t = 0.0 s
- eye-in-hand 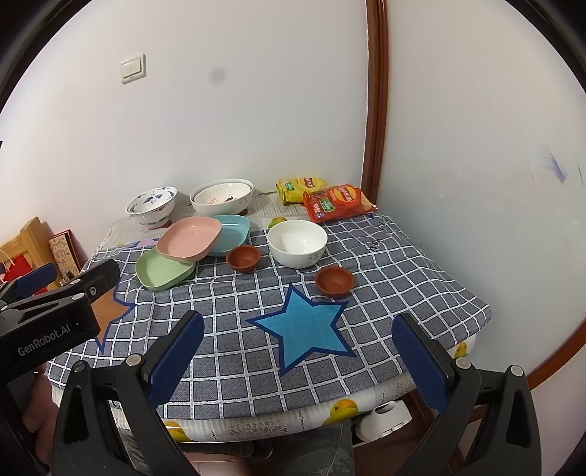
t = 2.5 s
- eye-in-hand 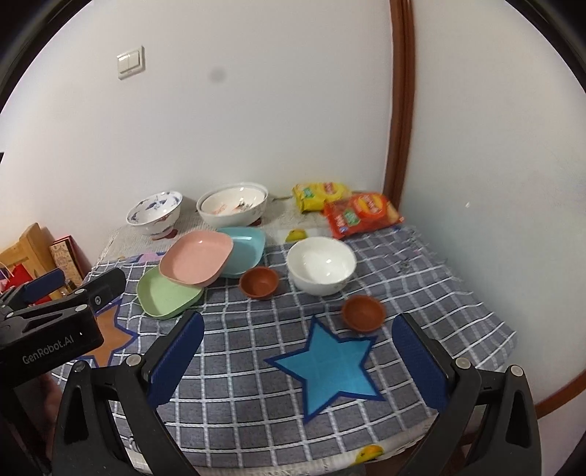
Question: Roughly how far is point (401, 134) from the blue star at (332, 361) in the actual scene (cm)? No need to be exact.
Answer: about 70 cm

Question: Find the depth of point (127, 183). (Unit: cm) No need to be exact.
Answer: about 56 cm

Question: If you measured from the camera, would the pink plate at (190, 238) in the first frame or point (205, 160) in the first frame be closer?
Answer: the pink plate at (190, 238) in the first frame

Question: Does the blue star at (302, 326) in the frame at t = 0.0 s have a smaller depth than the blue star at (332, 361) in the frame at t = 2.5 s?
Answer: no

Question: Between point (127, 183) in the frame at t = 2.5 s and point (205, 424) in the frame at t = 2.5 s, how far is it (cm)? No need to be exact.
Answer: about 71 cm

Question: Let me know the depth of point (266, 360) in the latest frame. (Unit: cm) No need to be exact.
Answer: about 31 cm

